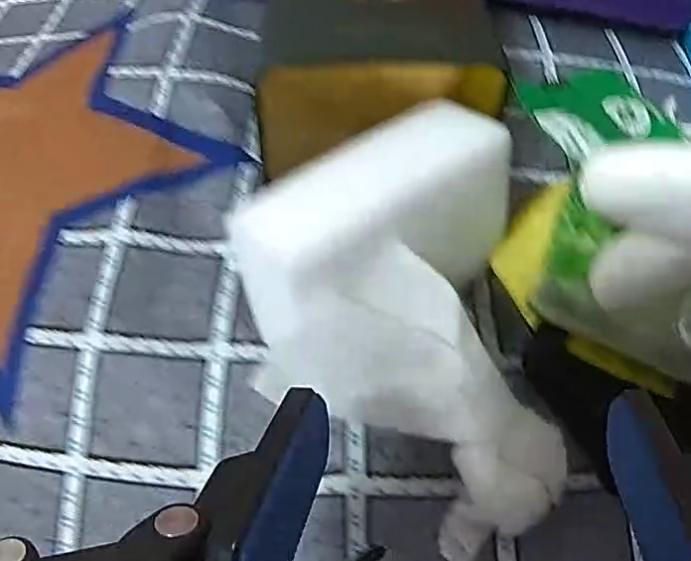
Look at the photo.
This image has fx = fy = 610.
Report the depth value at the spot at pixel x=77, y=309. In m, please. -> That's 0.192 metres.
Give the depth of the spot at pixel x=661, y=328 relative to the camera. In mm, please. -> Depth: 143 millimetres.
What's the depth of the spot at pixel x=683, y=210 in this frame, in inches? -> Estimated at 4.4 inches.
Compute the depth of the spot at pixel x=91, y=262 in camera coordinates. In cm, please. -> Roughly 20.1 centimetres from the viewpoint.
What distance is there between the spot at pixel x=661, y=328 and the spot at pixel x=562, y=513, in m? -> About 0.064 metres.
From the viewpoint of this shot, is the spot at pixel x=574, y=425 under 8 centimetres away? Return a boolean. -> false
